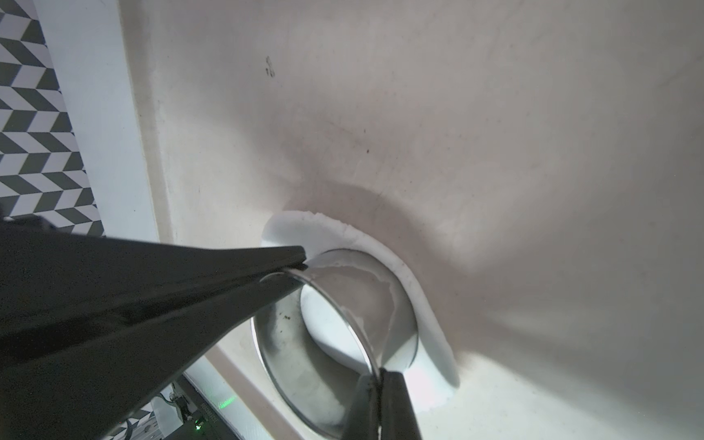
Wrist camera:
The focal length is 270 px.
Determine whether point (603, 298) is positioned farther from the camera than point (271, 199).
No
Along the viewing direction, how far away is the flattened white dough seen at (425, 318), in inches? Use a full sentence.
The distance between the camera and the flattened white dough seen at (425, 318) comes out to 4.2 in.
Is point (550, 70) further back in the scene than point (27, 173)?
No
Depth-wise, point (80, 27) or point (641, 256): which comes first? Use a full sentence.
In the depth comparison of point (80, 27) and point (641, 256), the closer one is point (641, 256).
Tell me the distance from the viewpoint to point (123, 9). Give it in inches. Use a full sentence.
Point (123, 9) sits 6.8 in from the camera.
